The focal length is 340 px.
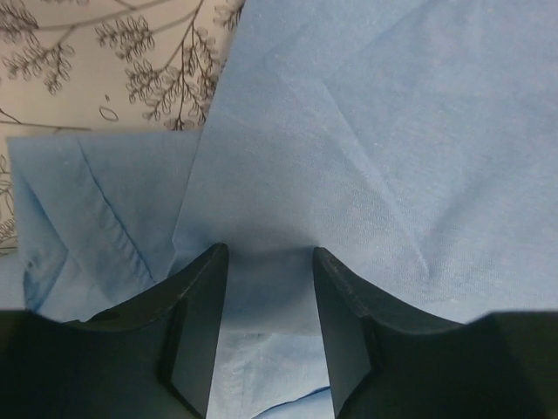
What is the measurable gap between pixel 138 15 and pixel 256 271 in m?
0.11

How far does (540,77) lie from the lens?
14.1 cm

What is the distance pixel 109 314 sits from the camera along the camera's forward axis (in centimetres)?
7.5

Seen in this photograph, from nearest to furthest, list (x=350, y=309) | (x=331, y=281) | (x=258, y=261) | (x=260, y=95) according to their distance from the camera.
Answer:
(x=350, y=309) → (x=331, y=281) → (x=260, y=95) → (x=258, y=261)

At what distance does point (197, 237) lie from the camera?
0.482ft

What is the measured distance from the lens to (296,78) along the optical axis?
5.08 inches

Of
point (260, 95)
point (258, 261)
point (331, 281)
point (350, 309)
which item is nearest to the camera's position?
point (350, 309)

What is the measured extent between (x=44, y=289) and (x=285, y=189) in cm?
11.3

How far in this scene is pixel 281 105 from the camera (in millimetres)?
131

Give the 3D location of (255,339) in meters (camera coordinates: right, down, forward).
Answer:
(-0.008, 0.061, 0.165)

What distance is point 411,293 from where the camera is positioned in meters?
0.16

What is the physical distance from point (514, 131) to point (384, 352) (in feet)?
0.45

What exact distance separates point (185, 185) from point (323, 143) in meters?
0.06

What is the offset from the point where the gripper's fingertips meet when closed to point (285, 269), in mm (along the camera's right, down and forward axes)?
(7, 8, 6)

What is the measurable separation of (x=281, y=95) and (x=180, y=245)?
75 millimetres

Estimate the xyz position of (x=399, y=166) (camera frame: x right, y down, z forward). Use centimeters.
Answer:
(5.4, -2.0, 14.4)

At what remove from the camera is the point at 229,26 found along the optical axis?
120 mm

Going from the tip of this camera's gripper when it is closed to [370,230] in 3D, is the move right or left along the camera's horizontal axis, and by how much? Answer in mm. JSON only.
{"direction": "right", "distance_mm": 45}

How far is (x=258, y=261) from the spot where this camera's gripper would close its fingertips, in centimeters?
0.7

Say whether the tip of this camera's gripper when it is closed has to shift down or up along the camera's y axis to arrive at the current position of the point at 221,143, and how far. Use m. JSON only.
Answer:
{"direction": "up", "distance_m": 0.045}

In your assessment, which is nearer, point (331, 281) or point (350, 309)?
point (350, 309)

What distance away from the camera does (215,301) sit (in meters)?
0.13

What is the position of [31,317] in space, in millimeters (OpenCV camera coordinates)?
(-26, 11, 36)

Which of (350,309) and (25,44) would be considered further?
(25,44)

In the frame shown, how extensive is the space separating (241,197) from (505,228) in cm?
12.3

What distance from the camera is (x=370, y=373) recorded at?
0.07 metres

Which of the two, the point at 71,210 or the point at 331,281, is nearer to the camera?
the point at 331,281
